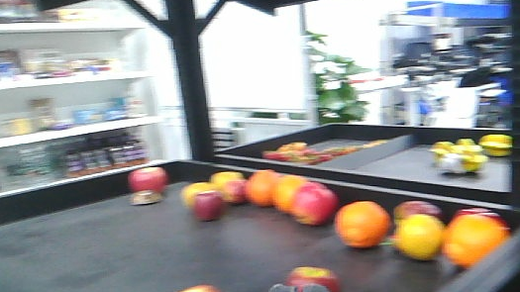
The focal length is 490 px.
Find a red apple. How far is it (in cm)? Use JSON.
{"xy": [314, 205], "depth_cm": 106.3}
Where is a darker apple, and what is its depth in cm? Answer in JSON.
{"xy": [303, 276], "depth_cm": 66.4}
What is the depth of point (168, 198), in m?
1.419
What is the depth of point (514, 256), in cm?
70.3
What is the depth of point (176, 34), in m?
1.504
